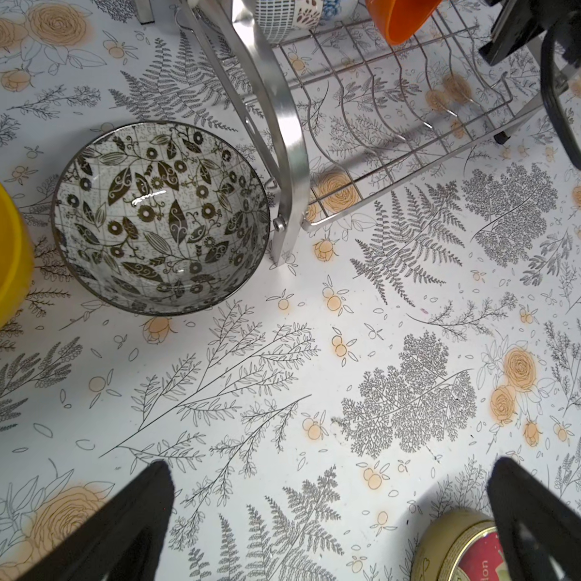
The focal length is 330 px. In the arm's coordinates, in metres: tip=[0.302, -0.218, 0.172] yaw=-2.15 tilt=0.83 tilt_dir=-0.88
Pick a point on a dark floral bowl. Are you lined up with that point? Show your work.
Dark floral bowl: pixel (160, 217)
Going straight down, the gripper lands at: (261, 430)
Gap right in the image: about -0.083 m
Gap up in the image: about 0.138 m
Image right, in the arm's axes = (cos(yaw), sin(yaw)) = (cos(-2.15), sin(-2.15)) = (-0.547, -0.837)
Image up, in the arm's axes = (-sin(yaw), cos(yaw)) = (0.837, -0.547)
Move = gap right * image right + gap up * image up = -0.083 * (-0.547, -0.837) + 0.138 * (0.837, -0.547) = (0.161, -0.006) m
Goal = tip + move = (0.302, -0.218) + (0.161, -0.006) = (0.463, -0.224) m
Length of the move = sqrt(0.161^2 + (-0.006)^2) = 0.161 m
Lined up (within 0.02 m)? 0.161 >= 0.02, so no
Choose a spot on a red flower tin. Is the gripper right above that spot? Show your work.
Red flower tin: pixel (462, 548)
Going straight down, the gripper lands at: (261, 430)
Gap right in the image: about 0.136 m
Gap up in the image: about -0.071 m
Image right, in the arm's axes = (cos(yaw), sin(yaw)) = (cos(-2.15), sin(-2.15)) = (-0.547, -0.837)
Image up, in the arm's axes = (-sin(yaw), cos(yaw)) = (0.837, -0.547)
Move = gap right * image right + gap up * image up = 0.136 * (-0.547, -0.837) + (-0.071) * (0.837, -0.547) = (-0.134, -0.075) m
Goal = tip + move = (0.302, -0.218) + (-0.134, -0.075) = (0.168, -0.293) m
Length of the move = sqrt((-0.134)^2 + (-0.075)^2) = 0.154 m
Lined up (within 0.02 m)? 0.154 >= 0.02, so no
